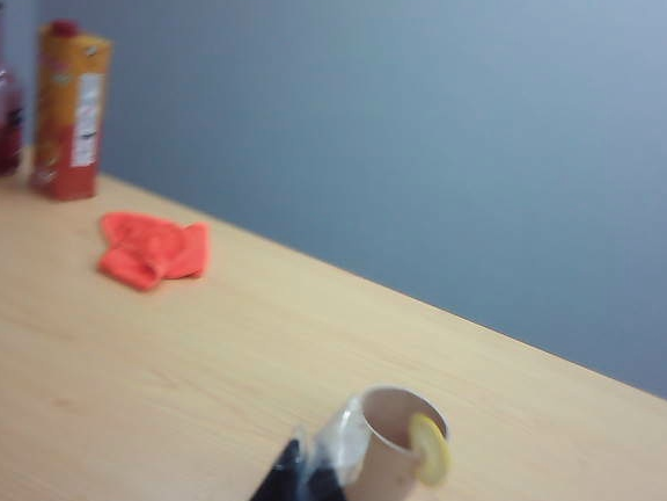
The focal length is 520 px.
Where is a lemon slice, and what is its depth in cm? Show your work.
Position in the image: (429, 447)
Opposite edges: (425, 415), (436, 486)
Apparent size = √((436 - 425)² + (486 - 415)²) = 72 px
Real size ≈ 5.2 cm
Distance = focal length · real size / apparent size = 520 · 5.2 / 72 = 37.6 cm
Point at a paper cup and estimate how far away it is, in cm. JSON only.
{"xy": [383, 464], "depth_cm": 40.0}
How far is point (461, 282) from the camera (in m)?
1.548
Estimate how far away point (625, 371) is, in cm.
152.4
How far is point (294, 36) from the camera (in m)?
1.385
